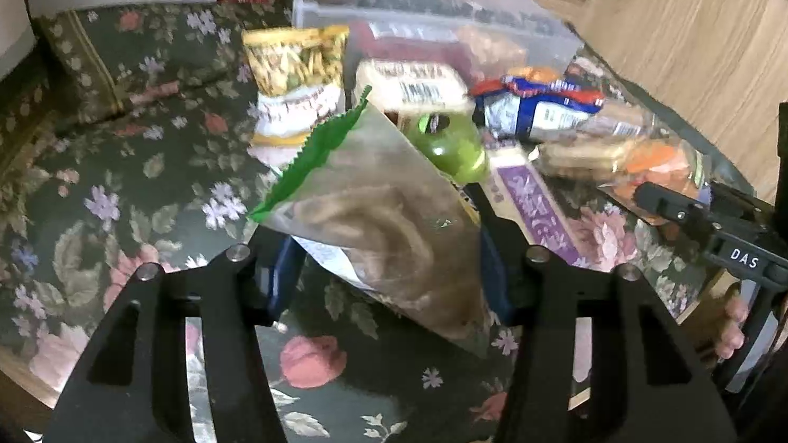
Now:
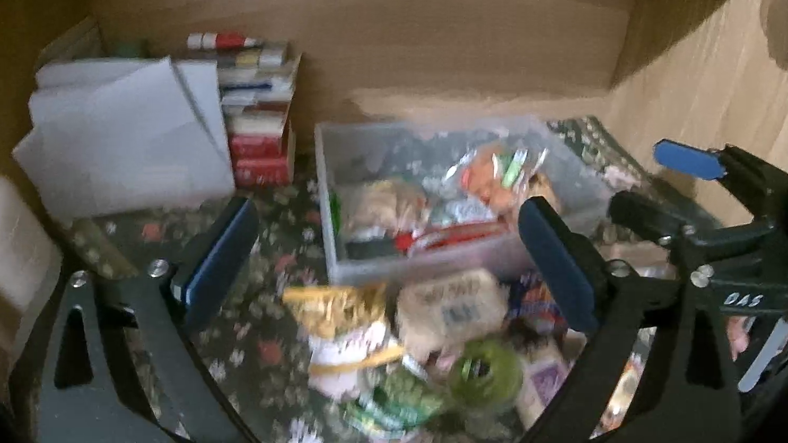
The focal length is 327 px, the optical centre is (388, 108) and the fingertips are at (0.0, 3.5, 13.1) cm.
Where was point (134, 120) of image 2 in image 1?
out of view
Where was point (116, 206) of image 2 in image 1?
[102, 3]
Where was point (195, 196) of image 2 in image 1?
[177, 0]
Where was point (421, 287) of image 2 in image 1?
[381, 64]
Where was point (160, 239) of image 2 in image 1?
[136, 27]
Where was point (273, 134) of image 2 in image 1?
out of view
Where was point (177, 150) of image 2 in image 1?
out of view
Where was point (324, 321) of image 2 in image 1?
[277, 66]
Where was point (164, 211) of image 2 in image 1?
[145, 3]
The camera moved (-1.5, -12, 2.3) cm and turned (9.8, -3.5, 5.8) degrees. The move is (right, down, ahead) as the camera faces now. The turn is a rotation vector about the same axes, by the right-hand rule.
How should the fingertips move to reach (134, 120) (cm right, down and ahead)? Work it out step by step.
Match in image 1: out of view, so can't triangulate
Estimated depth ≈ 21.3 cm
Right of the camera ≈ -21.4 cm
Down from the camera ≈ 1.0 cm
Offset = (right, down, depth) − fingertips = (-21.4, 1.0, 21.3) − (0.0, 3.5, 13.1) = (-21.4, -2.5, 8.2) cm
Between the fingers? no
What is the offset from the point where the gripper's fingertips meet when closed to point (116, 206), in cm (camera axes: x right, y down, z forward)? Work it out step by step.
Match in image 1: (102, 3)
Lens distortion: too large to triangulate
Estimated depth ≈ 21.2 cm
Right of the camera ≈ -25.0 cm
Down from the camera ≈ 9.0 cm
Offset = (right, down, depth) − fingertips = (-25.0, 9.0, 21.2) − (0.0, 3.5, 13.1) = (-25.0, 5.5, 8.1) cm
Between the fingers? no
